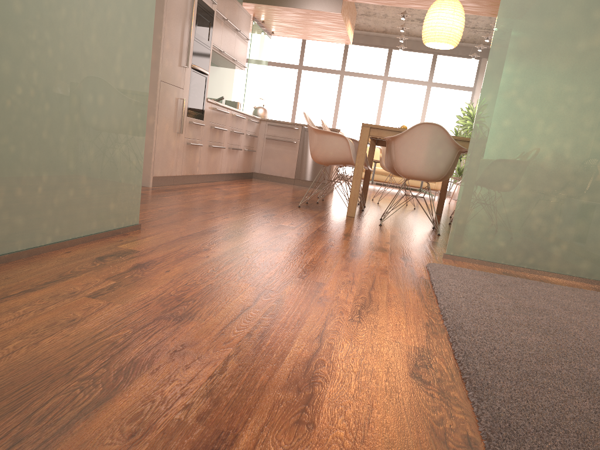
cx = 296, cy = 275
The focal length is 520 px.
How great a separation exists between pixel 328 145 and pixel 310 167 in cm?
312

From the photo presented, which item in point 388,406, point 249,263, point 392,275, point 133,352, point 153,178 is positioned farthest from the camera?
point 153,178

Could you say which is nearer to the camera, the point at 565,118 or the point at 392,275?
the point at 392,275

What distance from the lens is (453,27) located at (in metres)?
5.13

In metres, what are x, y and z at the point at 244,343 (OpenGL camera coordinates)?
(-0.13, -0.17, -1.32)

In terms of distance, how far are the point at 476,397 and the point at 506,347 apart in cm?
44

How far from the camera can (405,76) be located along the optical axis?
1198 cm

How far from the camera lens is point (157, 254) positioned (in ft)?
6.97

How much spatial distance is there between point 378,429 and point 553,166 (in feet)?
8.19

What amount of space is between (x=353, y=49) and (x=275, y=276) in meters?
11.4

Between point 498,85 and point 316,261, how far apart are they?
4.90ft

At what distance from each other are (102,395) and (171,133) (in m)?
4.18

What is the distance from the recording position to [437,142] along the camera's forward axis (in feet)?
13.3

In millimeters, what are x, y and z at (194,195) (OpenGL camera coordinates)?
(-869, 675, -4408)

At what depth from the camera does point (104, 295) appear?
60.1 inches

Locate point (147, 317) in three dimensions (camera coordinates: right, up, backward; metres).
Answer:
(-0.40, -0.11, -1.39)

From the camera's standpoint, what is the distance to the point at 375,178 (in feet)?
35.3

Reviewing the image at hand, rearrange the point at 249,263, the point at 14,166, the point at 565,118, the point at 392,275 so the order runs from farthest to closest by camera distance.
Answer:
the point at 565,118, the point at 392,275, the point at 249,263, the point at 14,166

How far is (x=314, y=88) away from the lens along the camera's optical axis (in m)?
12.4

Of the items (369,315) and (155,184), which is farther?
(155,184)

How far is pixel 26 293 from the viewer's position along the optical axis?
1.44 m

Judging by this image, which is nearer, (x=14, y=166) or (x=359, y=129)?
(x=14, y=166)

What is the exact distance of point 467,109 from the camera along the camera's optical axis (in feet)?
34.2
